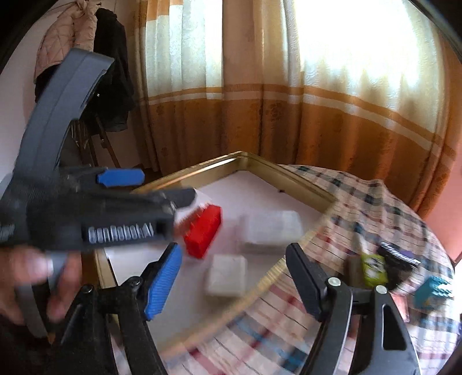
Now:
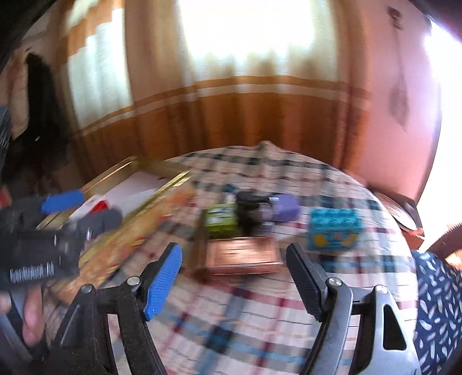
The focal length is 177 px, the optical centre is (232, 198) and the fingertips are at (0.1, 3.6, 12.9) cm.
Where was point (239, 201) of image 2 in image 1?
[385, 255]
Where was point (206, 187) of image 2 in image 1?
[335, 220]
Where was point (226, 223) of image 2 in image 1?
[381, 279]
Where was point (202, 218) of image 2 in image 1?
[349, 264]
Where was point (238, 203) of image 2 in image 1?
[384, 257]
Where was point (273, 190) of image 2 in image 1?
[392, 241]
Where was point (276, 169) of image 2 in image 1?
[391, 217]
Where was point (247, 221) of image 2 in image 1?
[393, 280]
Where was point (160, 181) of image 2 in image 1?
[282, 195]
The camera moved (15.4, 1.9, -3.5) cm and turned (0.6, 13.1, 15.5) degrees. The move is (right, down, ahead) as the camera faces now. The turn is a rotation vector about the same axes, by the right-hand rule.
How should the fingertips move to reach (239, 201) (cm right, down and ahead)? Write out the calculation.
Same point in image 1: (385, 255)
Lens distortion: too large to triangulate
Estimated depth ≈ 21.5 cm
Right of the camera = (x - centre x) · depth / focal length = (239 - 232) · 21.5 / 177 = 0.9 cm
Down from the camera = (y - centre y) · depth / focal length = (201 - 198) · 21.5 / 177 = 0.4 cm
Offset = (right, down, depth) - fingertips = (0.9, 0.4, 21.5) - (0.1, 3.6, 12.9) = (0.8, -3.2, 8.6) cm
Between the fingers? no
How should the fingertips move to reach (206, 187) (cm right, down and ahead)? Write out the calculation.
Same point in image 1: (335, 220)
Lens distortion: too large to triangulate
Estimated depth ≈ 31.4 cm
Right of the camera = (x - centre x) · depth / focal length = (206 - 232) · 31.4 / 177 = -4.6 cm
Down from the camera = (y - centre y) · depth / focal length = (187 - 198) · 31.4 / 177 = -2.0 cm
Offset = (right, down, depth) - fingertips = (-4.6, -2.0, 31.4) - (0.1, 3.6, 12.9) = (-4.7, -5.6, 18.5) cm
Between the fingers? no
